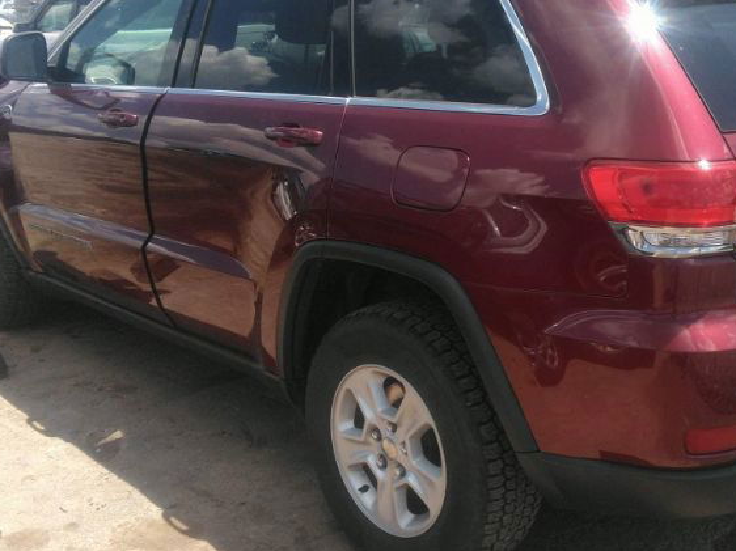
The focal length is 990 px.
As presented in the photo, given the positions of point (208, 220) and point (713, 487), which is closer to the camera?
point (713, 487)

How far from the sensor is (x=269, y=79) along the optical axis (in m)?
3.29

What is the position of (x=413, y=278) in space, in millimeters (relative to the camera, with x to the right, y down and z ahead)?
(123, 7, 2659)

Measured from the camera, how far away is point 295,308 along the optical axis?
3117 millimetres

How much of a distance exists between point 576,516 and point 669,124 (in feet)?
5.32

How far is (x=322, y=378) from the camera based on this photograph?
3.06 meters

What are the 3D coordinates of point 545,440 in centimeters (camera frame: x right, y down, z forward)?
(44, 41, 243)

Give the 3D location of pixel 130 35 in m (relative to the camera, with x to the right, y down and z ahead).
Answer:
(-0.95, -0.97, 4.16)

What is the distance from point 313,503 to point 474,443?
1115 mm

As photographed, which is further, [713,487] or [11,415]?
[11,415]

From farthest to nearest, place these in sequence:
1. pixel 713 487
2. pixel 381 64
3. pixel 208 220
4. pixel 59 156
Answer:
pixel 59 156, pixel 208 220, pixel 381 64, pixel 713 487

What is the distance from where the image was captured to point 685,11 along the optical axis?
2.43 meters

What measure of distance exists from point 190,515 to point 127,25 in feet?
6.57

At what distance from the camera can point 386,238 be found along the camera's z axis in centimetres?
270

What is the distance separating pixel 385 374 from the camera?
287 centimetres

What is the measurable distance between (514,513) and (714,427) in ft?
2.17

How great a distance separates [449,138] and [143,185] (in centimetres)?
161

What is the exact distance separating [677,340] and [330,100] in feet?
4.37

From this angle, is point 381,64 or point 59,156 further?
point 59,156

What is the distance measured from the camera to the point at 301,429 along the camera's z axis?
13.6ft

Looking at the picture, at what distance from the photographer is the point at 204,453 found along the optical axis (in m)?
3.94

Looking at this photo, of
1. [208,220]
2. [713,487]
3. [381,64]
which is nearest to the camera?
[713,487]

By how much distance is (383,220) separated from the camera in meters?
2.70
